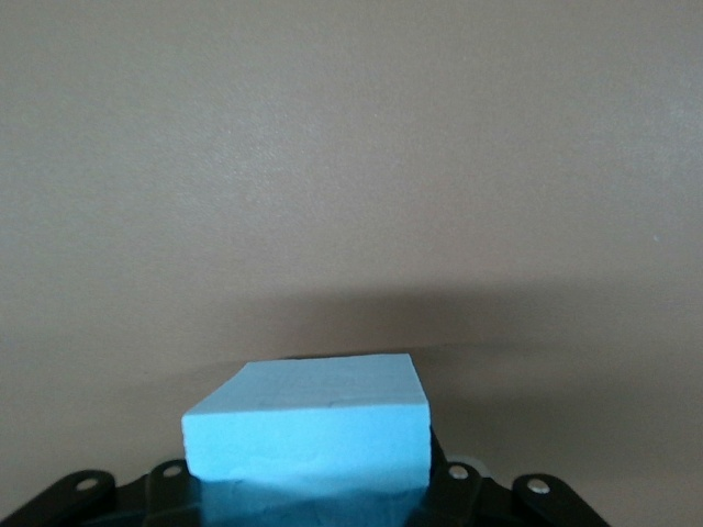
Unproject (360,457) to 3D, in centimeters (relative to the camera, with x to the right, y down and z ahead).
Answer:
(0.2, 4.9, 11.0)

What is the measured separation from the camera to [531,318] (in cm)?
17.6

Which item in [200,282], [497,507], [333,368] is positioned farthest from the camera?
[200,282]

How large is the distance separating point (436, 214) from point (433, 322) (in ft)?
0.14

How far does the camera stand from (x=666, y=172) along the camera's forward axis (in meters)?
0.17

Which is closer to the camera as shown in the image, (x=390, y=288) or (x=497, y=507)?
(x=497, y=507)

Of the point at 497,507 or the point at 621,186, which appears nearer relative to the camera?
the point at 497,507

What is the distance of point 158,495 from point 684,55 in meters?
0.24

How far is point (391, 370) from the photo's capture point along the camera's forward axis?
0.462ft

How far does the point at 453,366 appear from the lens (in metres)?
0.18

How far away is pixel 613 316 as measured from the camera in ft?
0.58

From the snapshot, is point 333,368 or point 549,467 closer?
point 333,368

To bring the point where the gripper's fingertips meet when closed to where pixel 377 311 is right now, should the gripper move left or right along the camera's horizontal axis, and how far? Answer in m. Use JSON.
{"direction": "right", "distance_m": 0.019}

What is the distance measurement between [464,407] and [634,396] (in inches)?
2.91

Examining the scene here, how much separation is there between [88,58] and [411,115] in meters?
0.12

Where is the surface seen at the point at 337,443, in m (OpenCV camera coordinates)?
(-0.004, 0.045, 0.109)

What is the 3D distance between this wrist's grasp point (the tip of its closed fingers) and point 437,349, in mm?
54

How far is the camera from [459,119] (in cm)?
16.7

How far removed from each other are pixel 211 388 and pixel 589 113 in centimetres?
18.9

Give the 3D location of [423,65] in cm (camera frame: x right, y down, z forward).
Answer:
(2.6, -7.8, 16.3)

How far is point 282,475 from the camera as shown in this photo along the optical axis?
11.0 cm

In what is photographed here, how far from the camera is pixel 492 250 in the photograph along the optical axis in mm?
173

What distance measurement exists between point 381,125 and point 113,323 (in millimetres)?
131

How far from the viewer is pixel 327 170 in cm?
16.5

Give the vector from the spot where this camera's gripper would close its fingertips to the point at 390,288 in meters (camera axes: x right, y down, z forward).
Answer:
(0.024, -0.054, 0.006)

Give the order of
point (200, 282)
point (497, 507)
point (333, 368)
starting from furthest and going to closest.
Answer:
point (200, 282), point (333, 368), point (497, 507)

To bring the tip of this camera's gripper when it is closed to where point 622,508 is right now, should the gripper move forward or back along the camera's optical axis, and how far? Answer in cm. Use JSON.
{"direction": "forward", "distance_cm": 2.1}
